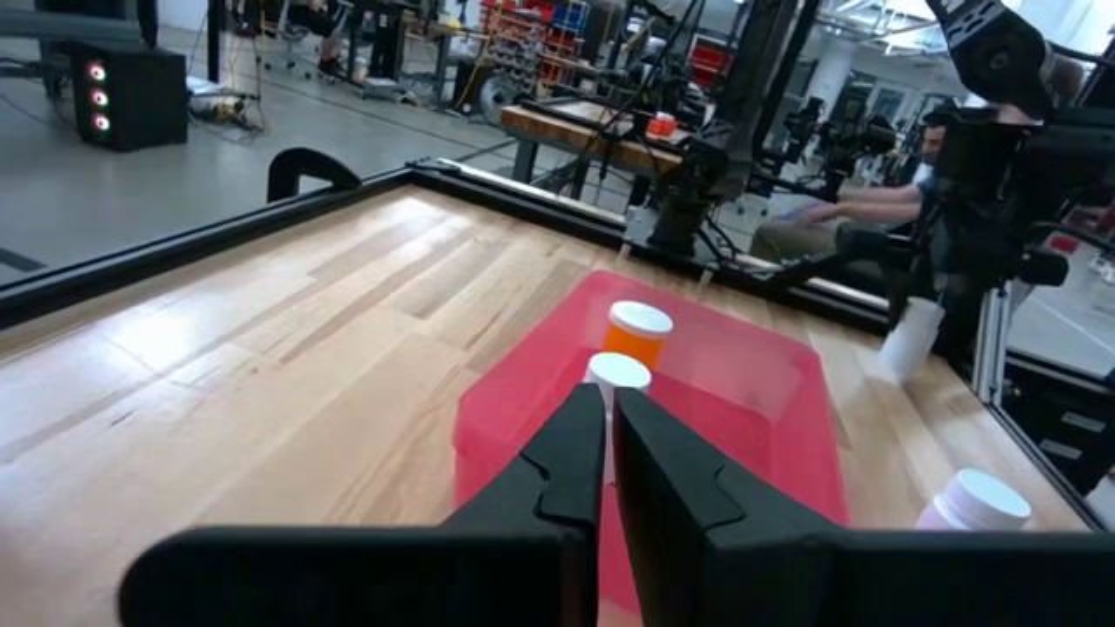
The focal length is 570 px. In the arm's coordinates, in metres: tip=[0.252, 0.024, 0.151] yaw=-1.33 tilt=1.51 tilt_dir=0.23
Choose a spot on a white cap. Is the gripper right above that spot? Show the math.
White cap: at (645, 321)
Going straight down, the gripper lands: below the image
Gap right in the image: about 0.068 m
Gap up in the image: about 0.265 m
Image right, in the arm's axes = (cos(yaw), sin(yaw)) = (cos(-1.33), sin(-1.33)) = (0.238, -0.971)
Image up, in the arm's axes = (-sin(yaw), cos(yaw)) = (0.971, 0.238)
Move = gap right * image right + gap up * image up = 0.068 * (0.238, -0.971) + 0.265 * (0.971, 0.238) = (0.273, -0.003) m
Target = tip + move = (0.252, 0.024) + (0.273, -0.003) = (0.525, 0.021) m
Distance to move = sqrt(0.273^2 + (-0.003)^2) = 0.273 m
Lined up (within 0.02 m)? 0.273 >= 0.02, so no
